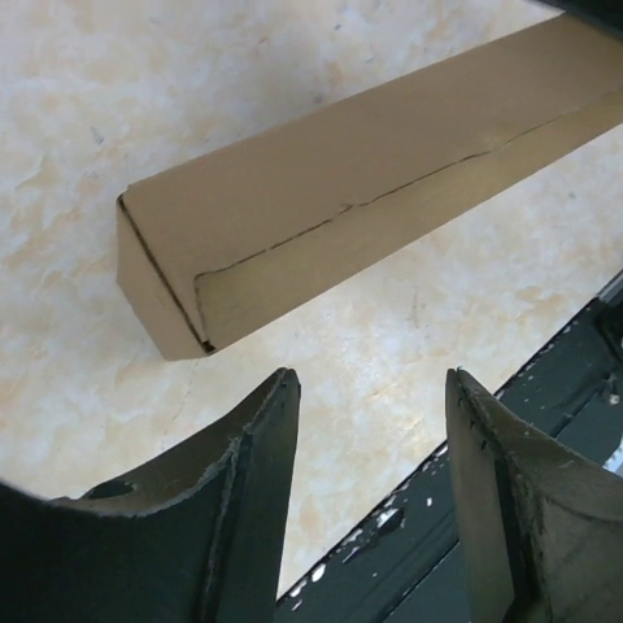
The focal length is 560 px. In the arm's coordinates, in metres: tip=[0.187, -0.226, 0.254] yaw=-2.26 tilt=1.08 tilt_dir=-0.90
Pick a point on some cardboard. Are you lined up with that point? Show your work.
Cardboard: at (253, 226)
Spot straight below the gripper: (234, 397)
Offset right in the image ≈ -0.027 m (as if seen from straight overhead; perspective puts the point's pixel right of the landing spot)
Offset up in the image ≈ 0.049 m
Image right, in the arm's axes = (cos(yaw), sin(yaw)) = (cos(-2.26), sin(-2.26)) = (-0.636, -0.772)
Image up, in the arm's axes = (-sin(yaw), cos(yaw)) = (0.772, -0.636)
Move = offset right × image right + offset up × image up = -0.027 × (-0.636, -0.772) + 0.049 × (0.772, -0.636) = (0.055, -0.010) m
New position = tip + move = (0.187, -0.226) + (0.055, -0.010) = (0.242, -0.236) m
Length of the move = √(0.055² + (-0.010)²) = 0.056 m
Lined up (within 0.02 m)? 0.056 ≥ 0.02, so no
